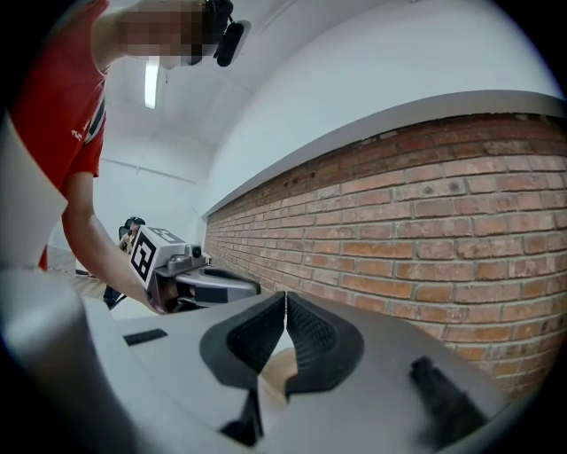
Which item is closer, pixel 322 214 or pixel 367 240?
pixel 367 240

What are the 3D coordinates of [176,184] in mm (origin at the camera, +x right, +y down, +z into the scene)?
(-2177, -854, 2206)

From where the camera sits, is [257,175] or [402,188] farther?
[257,175]

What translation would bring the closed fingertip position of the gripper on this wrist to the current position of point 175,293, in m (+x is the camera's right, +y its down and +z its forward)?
(-0.134, 0.032, 0.028)

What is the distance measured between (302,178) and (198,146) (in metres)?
3.13

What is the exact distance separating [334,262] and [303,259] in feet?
0.52

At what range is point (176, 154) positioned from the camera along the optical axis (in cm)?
216.9

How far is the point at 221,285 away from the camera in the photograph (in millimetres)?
141

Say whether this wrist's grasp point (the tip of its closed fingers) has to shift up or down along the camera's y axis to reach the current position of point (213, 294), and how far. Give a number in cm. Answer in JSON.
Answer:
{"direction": "down", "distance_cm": 2.5}

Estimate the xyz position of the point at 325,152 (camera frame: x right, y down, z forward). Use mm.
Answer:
(181, -337, 541)

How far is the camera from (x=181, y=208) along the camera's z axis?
226.5 cm

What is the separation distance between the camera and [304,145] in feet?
1.70

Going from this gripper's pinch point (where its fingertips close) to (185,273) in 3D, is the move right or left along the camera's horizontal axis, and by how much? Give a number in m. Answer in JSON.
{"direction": "left", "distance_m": 0.123}

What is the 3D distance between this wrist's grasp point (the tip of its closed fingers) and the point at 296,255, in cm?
54.6

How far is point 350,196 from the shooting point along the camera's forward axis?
48.5cm

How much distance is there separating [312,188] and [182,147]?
3.23 meters

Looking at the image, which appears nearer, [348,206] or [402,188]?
[402,188]

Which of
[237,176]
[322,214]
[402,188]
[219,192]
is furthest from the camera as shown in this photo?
[219,192]

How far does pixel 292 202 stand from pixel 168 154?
10.173 feet

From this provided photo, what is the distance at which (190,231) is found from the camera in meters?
2.37

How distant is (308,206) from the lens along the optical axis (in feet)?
2.08

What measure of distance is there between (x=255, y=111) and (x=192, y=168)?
2095mm

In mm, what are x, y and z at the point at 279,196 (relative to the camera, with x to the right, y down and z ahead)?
(-34, -192, 820)

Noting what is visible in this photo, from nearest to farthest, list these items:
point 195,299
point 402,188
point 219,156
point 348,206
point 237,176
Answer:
point 195,299
point 402,188
point 348,206
point 237,176
point 219,156

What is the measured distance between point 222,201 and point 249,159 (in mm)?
670

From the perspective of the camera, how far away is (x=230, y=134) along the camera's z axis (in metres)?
1.81

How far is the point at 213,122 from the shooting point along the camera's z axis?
80.24 inches
